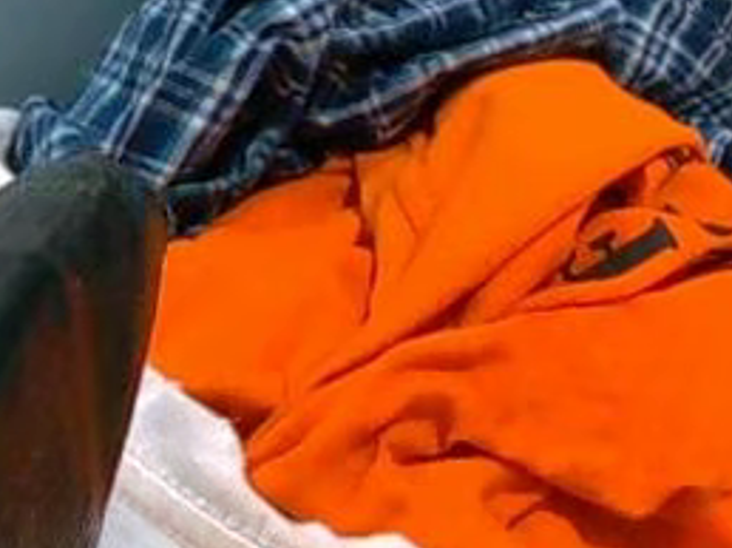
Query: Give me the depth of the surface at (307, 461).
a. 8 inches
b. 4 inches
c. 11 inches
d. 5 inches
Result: a.
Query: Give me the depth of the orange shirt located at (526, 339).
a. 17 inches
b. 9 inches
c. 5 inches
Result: b.
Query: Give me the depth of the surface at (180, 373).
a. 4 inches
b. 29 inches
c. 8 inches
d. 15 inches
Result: c.
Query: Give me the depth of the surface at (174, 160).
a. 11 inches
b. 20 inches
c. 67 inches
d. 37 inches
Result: a.
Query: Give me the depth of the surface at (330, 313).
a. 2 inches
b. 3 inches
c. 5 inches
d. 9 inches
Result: d.
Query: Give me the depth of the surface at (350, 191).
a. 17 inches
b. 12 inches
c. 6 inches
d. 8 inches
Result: b.
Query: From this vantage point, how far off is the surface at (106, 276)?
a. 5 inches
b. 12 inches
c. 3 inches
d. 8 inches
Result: c.
